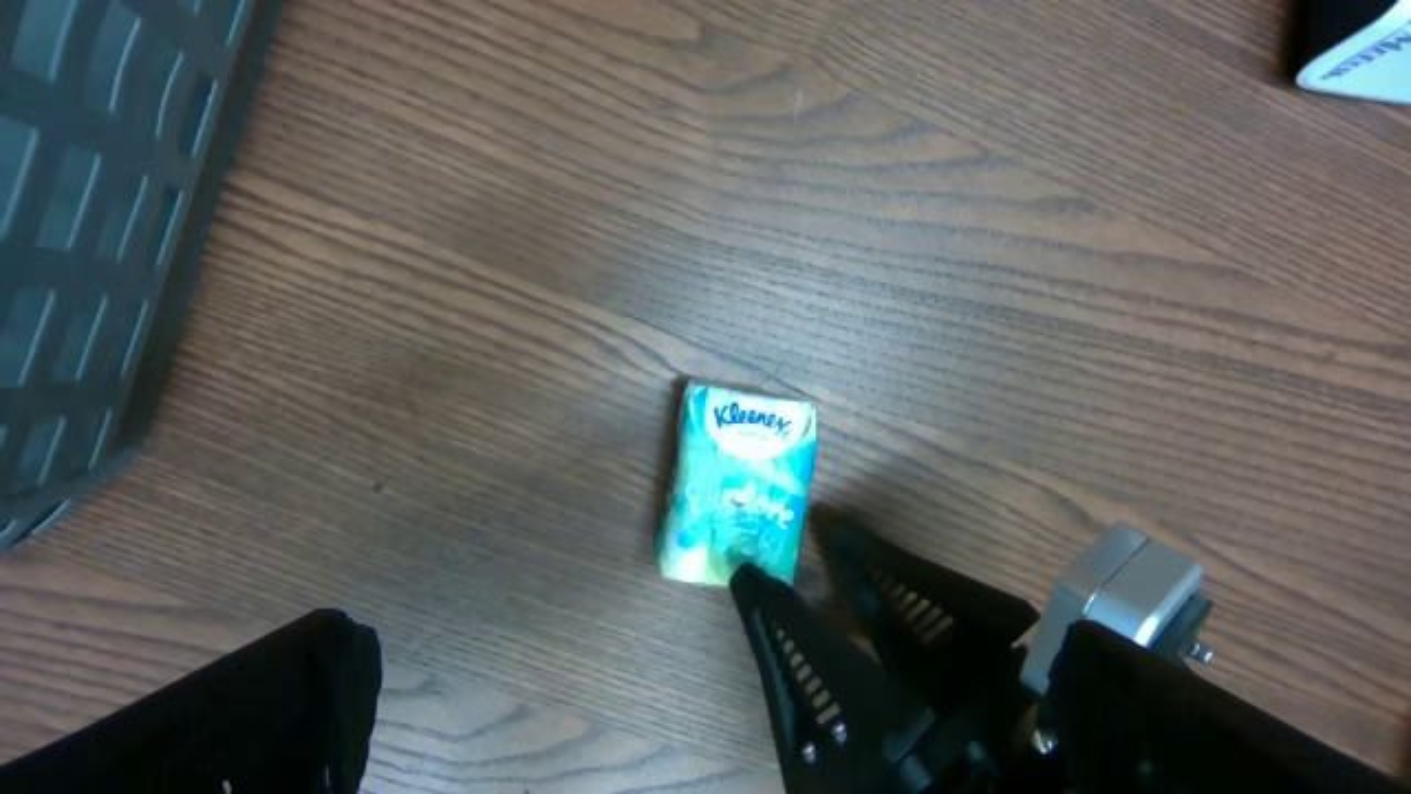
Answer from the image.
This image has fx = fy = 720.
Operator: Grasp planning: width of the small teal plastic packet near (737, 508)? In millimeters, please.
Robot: 51 mm
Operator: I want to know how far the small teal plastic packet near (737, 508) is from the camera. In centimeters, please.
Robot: 26.9 cm
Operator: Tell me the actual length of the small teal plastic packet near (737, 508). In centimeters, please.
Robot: 7.3 cm
